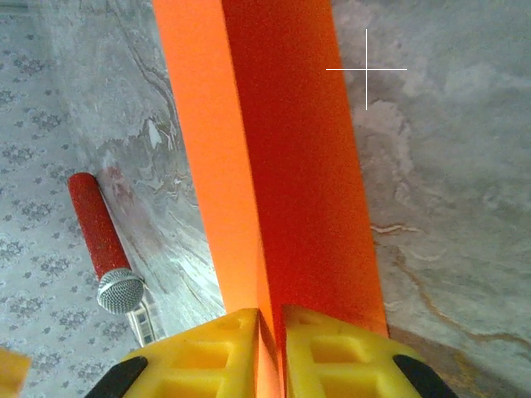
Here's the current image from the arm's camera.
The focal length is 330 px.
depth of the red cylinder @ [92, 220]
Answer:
Roughly 16.9 inches.
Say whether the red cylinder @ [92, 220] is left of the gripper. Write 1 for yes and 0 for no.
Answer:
1
